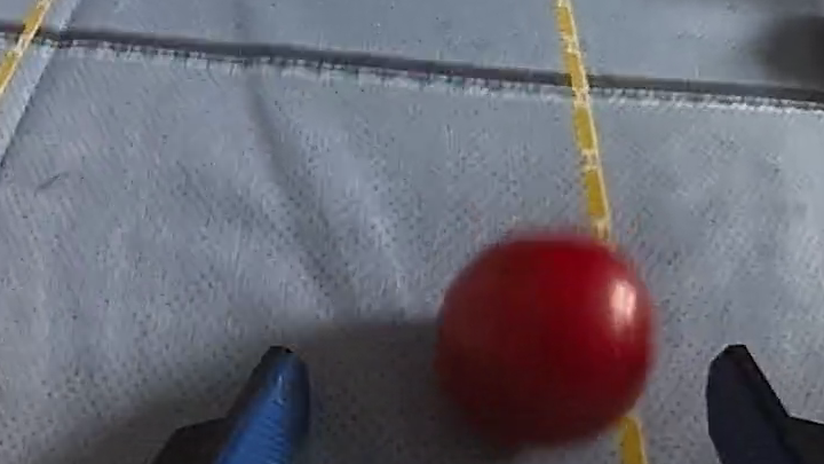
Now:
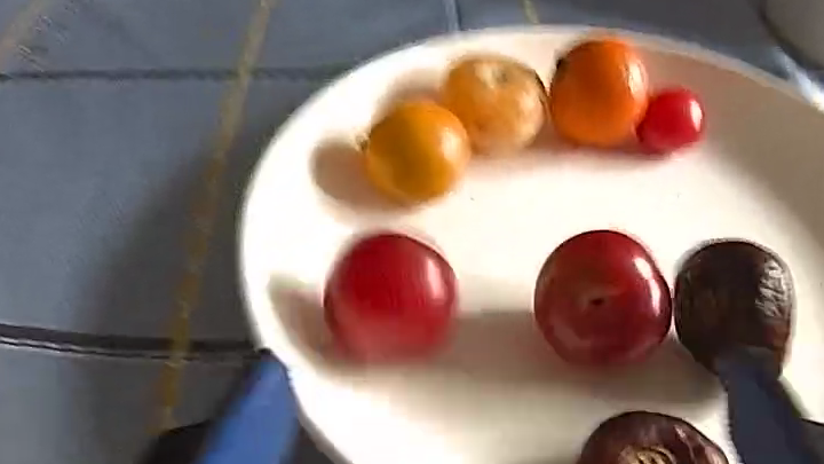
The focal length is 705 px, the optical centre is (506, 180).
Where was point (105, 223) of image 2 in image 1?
out of view
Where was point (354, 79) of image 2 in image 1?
out of view
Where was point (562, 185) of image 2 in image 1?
out of view
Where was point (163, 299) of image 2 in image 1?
out of view
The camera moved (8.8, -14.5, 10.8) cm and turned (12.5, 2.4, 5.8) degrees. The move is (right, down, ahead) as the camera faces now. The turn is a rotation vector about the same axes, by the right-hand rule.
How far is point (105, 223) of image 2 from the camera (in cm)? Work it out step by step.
Same point in image 1: out of view, so can't triangulate
Estimated depth: about 23.8 cm
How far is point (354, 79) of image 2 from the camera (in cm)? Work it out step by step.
Same point in image 1: out of view, so can't triangulate
Estimated depth: about 26.8 cm
